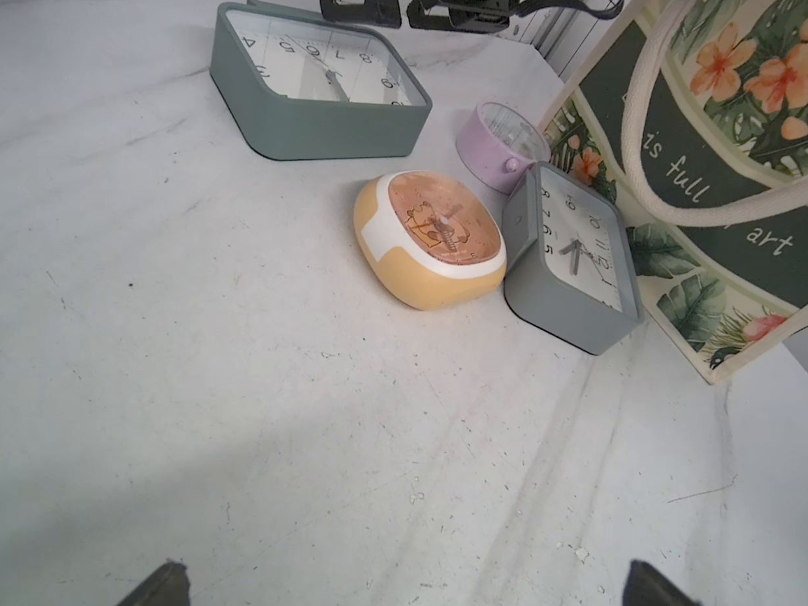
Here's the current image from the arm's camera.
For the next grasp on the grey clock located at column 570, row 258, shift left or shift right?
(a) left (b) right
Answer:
b
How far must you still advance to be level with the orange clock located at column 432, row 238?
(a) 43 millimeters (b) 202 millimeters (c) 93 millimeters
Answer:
b
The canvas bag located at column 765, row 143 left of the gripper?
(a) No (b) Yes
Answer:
a
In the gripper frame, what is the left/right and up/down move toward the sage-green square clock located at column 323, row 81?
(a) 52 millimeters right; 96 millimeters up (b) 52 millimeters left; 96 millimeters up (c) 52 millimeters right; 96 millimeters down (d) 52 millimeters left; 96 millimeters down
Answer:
b
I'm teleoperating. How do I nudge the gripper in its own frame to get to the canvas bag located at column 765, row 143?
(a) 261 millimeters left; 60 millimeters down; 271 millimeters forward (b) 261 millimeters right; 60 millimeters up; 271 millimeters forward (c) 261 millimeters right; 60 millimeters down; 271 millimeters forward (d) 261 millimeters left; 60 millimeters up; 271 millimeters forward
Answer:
b
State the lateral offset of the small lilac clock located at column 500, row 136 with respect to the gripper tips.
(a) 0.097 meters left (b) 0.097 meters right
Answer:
b
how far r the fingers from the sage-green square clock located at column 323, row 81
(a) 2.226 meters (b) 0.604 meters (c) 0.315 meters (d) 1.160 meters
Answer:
c
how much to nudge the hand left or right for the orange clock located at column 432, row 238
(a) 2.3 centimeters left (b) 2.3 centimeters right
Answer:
b
